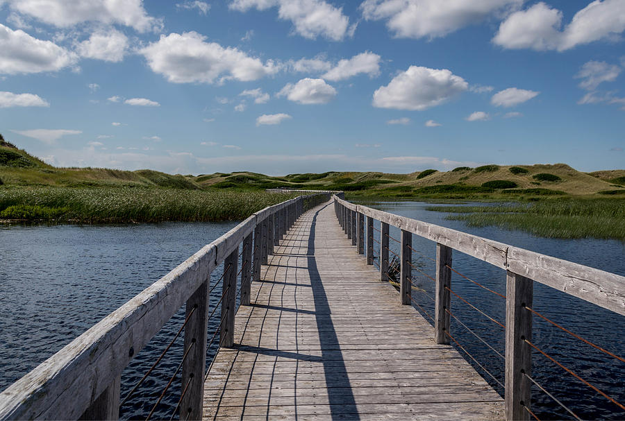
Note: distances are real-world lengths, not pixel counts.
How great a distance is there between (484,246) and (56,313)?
780 centimetres

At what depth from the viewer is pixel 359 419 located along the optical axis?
2705 millimetres

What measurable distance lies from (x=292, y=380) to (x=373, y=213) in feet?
13.6

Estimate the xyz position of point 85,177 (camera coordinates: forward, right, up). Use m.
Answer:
(44.88, -25.73, 3.78)

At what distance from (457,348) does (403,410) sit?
3850mm

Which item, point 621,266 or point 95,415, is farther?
point 621,266

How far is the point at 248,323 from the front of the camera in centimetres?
464

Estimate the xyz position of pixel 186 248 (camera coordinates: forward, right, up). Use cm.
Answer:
(1405, -448, -136)

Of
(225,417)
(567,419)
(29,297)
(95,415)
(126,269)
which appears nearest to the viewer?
(95,415)

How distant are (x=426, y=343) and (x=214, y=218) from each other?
20.3 metres

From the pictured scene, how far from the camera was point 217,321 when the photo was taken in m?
7.17

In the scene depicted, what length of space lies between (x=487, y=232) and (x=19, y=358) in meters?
19.3

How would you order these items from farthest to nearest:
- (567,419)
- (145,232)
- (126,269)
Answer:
1. (145,232)
2. (126,269)
3. (567,419)

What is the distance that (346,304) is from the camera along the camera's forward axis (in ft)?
17.8

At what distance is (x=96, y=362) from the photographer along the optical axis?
1.17m

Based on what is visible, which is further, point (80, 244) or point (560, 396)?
point (80, 244)

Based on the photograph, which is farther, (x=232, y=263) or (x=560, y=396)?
(x=560, y=396)

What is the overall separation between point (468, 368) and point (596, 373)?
11.6 ft

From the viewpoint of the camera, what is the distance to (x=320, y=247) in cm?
1089

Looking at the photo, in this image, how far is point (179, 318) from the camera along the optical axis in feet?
24.4

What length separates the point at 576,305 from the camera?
338 inches

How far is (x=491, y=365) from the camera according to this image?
577 cm

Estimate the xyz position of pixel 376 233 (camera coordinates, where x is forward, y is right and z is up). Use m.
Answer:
(18.91, 3.07, -1.10)
